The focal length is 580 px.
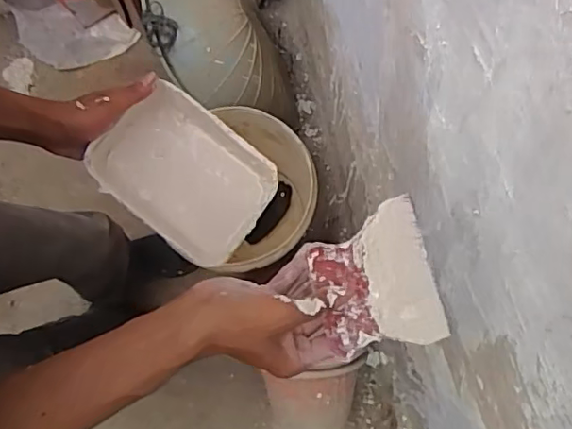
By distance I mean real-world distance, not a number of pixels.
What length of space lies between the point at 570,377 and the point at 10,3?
5.587 feet

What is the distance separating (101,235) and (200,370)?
2.022 ft

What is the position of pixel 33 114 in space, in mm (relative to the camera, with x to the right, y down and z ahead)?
(-237, -93, 540)

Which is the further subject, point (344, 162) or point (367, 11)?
point (344, 162)

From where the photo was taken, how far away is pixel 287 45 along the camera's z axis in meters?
1.542

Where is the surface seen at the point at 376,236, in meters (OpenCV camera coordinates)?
(0.073, 0.018, 0.468)

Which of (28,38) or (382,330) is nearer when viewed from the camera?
(382,330)

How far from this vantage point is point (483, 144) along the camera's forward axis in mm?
481

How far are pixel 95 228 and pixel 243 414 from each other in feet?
2.247

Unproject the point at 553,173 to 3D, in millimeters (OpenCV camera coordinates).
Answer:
(175, -27, 376)

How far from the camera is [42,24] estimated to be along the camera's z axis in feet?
5.265

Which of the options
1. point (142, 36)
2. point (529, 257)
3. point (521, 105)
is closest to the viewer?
point (521, 105)

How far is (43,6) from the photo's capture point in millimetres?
1605

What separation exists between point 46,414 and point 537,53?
1.346 ft

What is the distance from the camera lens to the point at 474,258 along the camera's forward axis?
0.573 m

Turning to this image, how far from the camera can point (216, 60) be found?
1173 mm

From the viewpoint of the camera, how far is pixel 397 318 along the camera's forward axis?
0.465 metres

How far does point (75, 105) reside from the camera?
549 mm

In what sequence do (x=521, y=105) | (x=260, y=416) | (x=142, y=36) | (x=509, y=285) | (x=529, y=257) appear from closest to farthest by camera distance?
1. (x=521, y=105)
2. (x=529, y=257)
3. (x=509, y=285)
4. (x=260, y=416)
5. (x=142, y=36)

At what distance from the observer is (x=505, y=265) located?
491mm

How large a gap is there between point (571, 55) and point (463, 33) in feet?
0.533

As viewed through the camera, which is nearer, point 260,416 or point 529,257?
point 529,257

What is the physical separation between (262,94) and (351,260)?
0.903 meters
